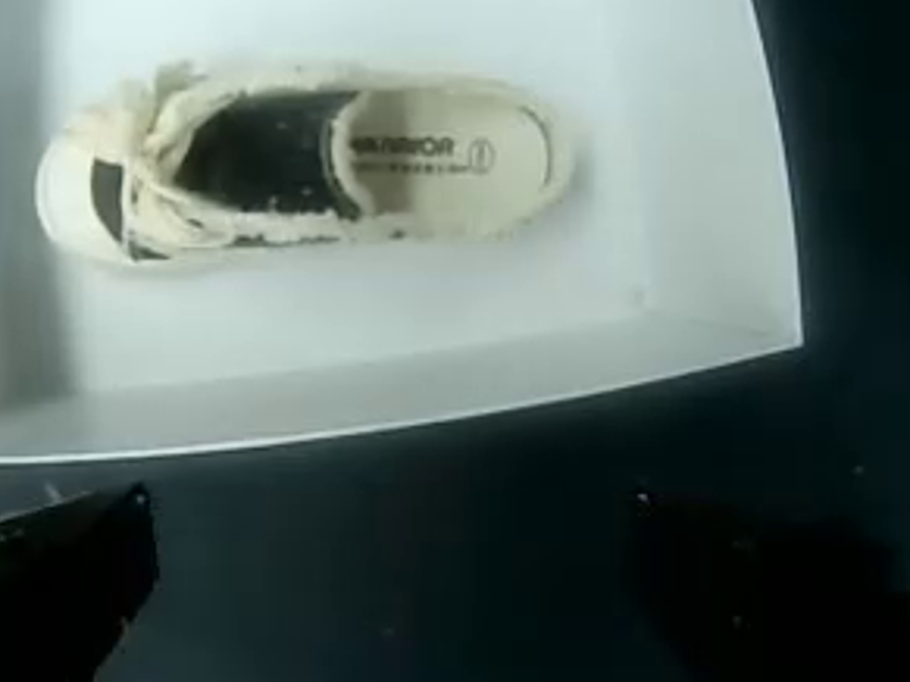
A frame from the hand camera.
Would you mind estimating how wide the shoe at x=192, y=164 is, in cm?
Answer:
6.9 centimetres
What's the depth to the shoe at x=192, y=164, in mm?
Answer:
277 millimetres
